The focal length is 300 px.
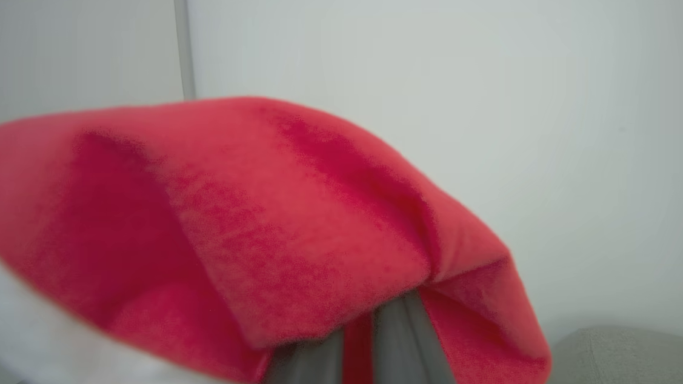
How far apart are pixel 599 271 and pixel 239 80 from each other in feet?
2.322

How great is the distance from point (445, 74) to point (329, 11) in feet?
0.710

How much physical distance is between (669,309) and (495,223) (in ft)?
0.846

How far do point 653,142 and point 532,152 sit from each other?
0.135 meters

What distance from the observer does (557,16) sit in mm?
360

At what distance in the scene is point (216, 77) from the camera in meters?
0.644

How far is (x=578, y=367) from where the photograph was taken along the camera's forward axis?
1.249 ft

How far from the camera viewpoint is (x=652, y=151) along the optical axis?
0.356 m

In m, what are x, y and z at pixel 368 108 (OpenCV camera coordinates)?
(0.047, -0.144, 0.511)

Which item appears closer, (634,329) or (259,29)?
(634,329)

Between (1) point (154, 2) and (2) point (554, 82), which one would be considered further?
(1) point (154, 2)

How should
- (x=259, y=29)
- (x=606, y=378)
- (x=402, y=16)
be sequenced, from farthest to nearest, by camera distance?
1. (x=259, y=29)
2. (x=402, y=16)
3. (x=606, y=378)

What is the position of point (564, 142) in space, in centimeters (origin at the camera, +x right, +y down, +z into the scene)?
(30.6, -6.9, 39.8)

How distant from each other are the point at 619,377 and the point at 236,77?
767 mm

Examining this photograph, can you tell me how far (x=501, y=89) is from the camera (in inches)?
16.29

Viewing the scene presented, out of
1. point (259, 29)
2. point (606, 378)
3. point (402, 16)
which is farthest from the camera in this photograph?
point (259, 29)

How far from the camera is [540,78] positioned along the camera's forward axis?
389mm

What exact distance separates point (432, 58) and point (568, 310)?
444 millimetres

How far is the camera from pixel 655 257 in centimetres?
38.1

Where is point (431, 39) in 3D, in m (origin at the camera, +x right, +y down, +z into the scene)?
(0.132, -0.224, 0.433)

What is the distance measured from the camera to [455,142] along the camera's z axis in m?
0.464

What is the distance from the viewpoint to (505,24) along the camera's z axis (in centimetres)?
38.8

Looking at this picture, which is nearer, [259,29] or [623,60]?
[623,60]
